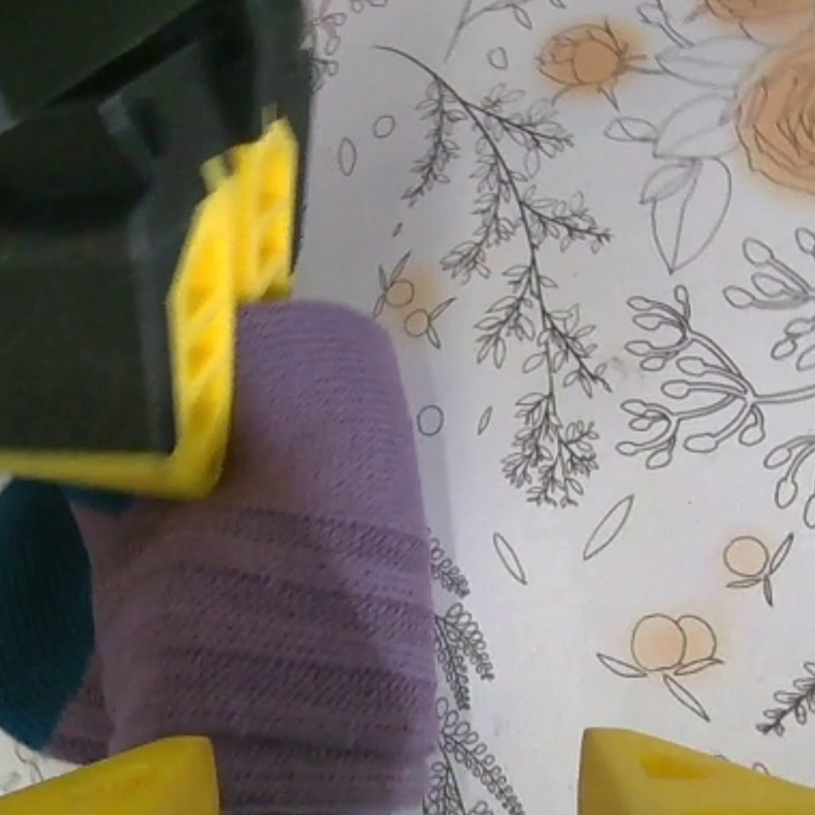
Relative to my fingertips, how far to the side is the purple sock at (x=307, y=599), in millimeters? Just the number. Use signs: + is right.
-12
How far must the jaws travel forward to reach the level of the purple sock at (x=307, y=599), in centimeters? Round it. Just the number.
3
